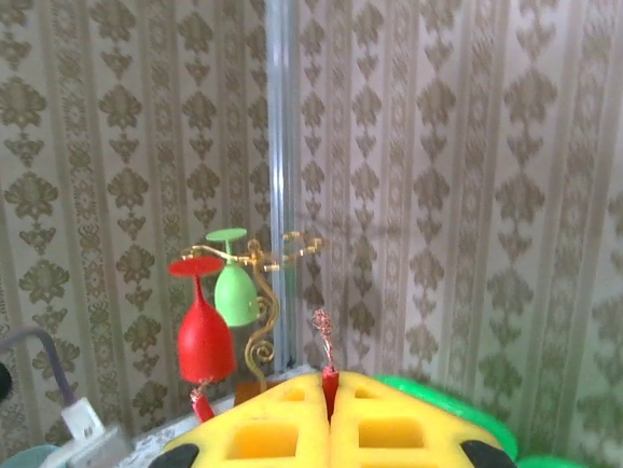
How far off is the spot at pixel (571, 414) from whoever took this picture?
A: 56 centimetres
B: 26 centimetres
A
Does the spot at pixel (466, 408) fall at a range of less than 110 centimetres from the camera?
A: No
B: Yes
B
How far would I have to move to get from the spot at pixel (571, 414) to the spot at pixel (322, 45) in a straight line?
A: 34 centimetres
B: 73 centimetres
B
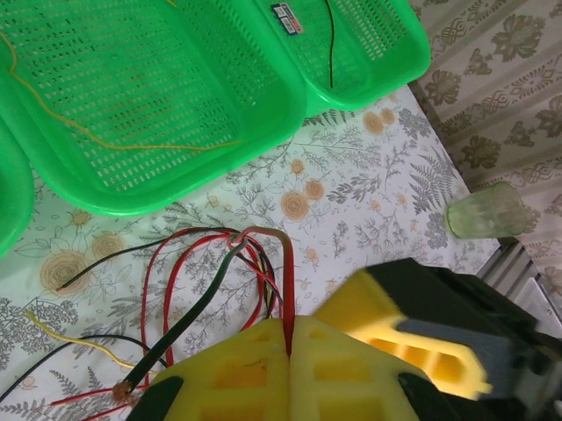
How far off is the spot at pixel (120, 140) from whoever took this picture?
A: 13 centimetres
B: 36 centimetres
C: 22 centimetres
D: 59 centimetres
B
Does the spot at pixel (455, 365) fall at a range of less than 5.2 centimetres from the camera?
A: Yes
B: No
B
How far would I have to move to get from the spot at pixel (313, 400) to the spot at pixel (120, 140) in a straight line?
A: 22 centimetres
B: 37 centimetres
B
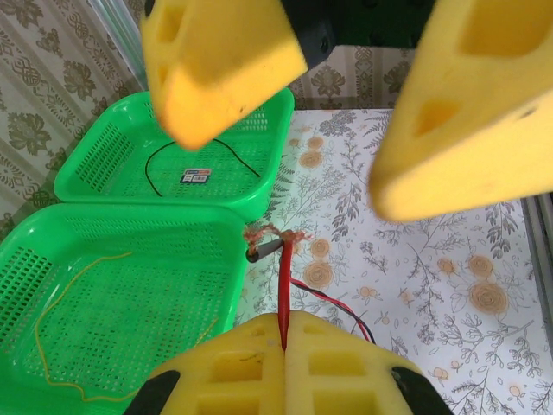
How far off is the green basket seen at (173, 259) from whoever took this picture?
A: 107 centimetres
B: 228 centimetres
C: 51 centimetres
C
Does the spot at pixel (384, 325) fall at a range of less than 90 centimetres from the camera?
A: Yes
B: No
A
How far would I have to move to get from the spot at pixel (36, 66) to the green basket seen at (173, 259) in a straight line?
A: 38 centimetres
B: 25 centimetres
A
